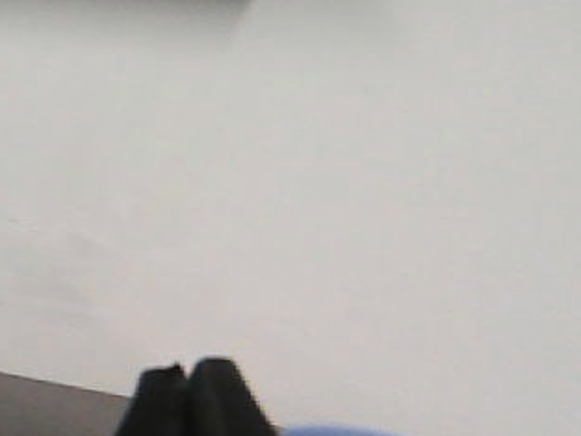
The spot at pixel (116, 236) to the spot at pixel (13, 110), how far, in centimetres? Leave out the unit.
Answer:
10.5
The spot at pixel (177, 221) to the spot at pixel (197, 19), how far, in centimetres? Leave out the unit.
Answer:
12.5
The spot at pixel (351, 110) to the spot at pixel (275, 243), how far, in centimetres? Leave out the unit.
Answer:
9.2
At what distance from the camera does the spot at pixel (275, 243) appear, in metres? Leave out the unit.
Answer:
0.552
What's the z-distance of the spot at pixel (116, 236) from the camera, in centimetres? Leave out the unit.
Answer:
57.0
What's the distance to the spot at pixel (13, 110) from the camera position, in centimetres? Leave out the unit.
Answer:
56.9
